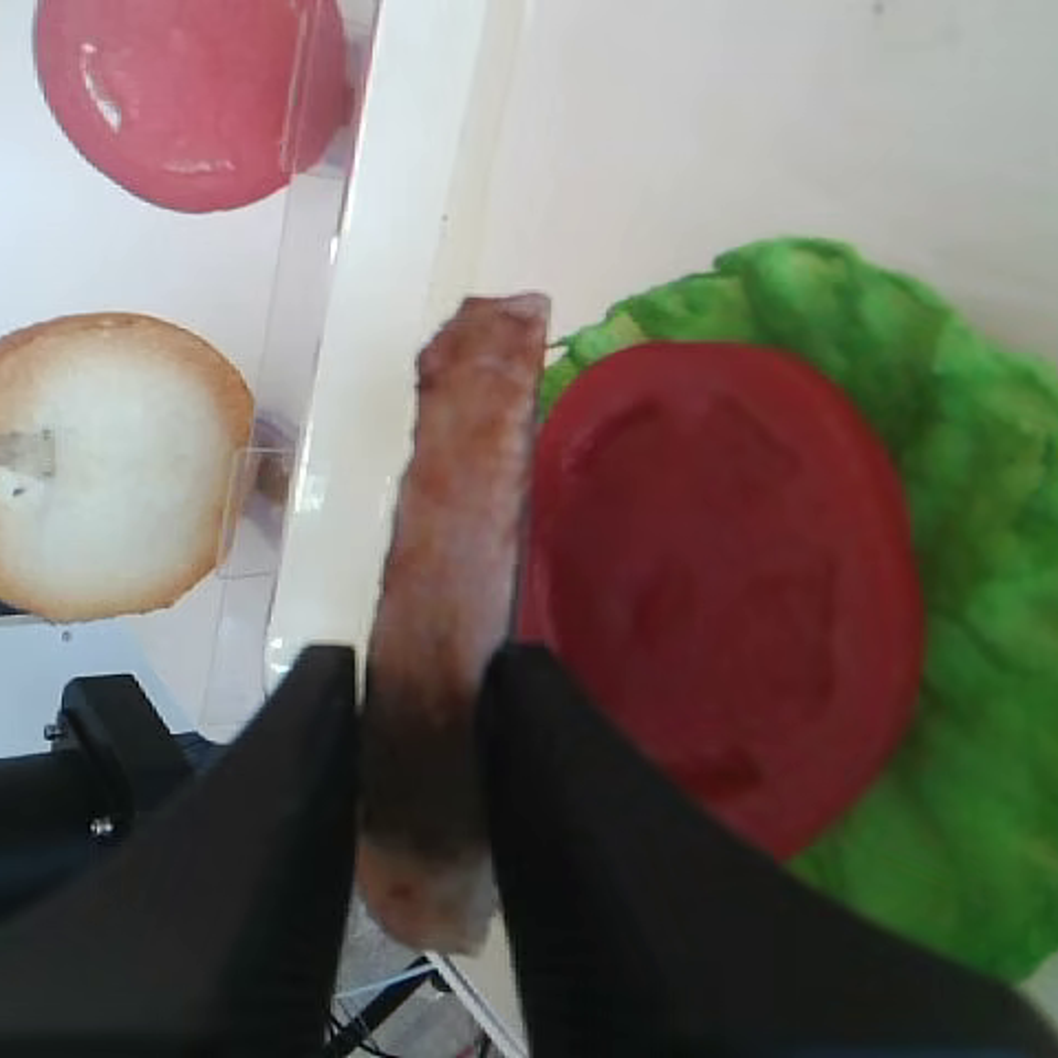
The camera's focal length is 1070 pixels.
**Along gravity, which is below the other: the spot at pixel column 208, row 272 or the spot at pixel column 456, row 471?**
spot at pixel column 208, row 272

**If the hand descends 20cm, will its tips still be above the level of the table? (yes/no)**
No

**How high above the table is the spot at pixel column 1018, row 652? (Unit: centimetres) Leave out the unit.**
1.6

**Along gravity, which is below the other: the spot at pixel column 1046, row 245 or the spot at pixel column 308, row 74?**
spot at pixel column 1046, row 245

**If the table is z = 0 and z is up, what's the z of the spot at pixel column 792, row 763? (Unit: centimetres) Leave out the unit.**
2.5

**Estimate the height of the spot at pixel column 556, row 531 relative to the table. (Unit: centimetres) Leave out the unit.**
2.9

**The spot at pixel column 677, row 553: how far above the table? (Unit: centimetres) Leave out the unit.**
2.7

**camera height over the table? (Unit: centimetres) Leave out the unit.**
15.8

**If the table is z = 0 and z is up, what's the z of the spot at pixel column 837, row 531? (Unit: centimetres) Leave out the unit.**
2.5

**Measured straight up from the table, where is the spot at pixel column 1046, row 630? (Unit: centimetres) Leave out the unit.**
1.6

